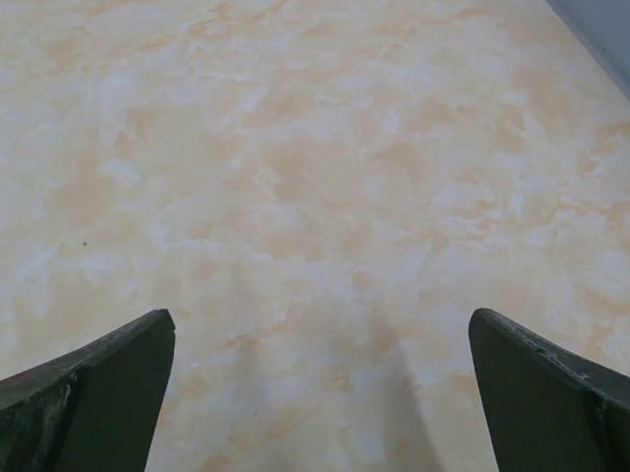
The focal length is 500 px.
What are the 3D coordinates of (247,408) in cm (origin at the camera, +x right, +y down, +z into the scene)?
(-2.8, 7.0, 20.1)

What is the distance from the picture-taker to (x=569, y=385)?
0.089 m

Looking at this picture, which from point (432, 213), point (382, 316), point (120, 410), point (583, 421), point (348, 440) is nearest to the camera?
point (583, 421)

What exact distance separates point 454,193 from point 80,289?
18.9cm

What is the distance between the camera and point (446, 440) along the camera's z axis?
7.52 inches

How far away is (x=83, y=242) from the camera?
0.249 metres

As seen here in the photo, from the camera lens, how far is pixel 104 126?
29.2cm

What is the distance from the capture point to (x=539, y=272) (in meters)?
0.232

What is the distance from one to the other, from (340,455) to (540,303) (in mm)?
113

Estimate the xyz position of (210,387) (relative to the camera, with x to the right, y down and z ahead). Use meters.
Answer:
(-0.043, 0.063, 0.206)

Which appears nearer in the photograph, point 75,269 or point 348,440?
point 348,440

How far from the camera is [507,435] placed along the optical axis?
4.61 inches

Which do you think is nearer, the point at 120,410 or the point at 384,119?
the point at 120,410

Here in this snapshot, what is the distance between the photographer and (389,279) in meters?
0.232

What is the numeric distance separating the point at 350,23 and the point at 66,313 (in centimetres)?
25.3

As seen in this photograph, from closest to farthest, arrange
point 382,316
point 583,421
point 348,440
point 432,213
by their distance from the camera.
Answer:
1. point 583,421
2. point 348,440
3. point 382,316
4. point 432,213

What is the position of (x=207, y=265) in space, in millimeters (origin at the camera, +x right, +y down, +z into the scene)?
(-51, 14, 239)

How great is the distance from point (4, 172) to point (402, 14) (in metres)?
0.268

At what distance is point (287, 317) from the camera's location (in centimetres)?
22.3

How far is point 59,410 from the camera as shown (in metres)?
0.086

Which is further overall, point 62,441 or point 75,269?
point 75,269

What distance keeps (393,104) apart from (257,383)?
181mm

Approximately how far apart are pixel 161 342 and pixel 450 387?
4.83 inches
